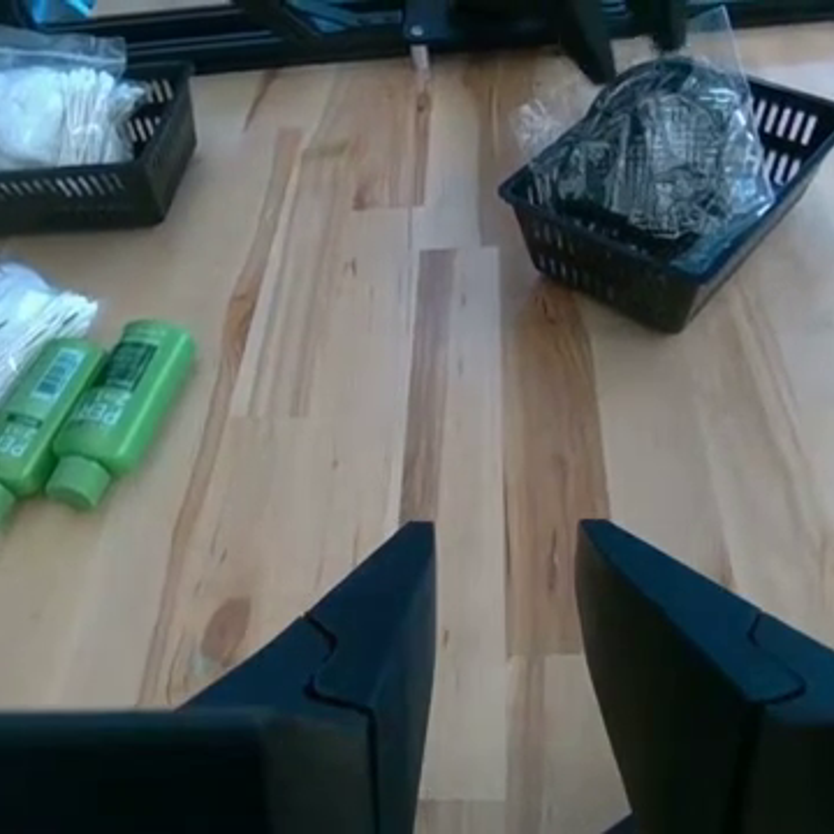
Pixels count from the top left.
**Tell me how to nudge the arm so it's aiming right at the black basket at pixel 84,198. Answer in a sentence.**
In the wrist camera view, aligning the jaws with the black basket at pixel 84,198 takes a move of 22.2 cm left and 2.3 cm up.

**Tool tip moves 23 cm along its heading. Still short of the black basket at pixel 84,198 afterwards?**
Yes.

**What is the projected distance from the fingertips to the green bottle at pixel 110,429 along the approach direction? Answer in a sentence.**
The approach depth from the fingertips to the green bottle at pixel 110,429 is about 21.3 cm.

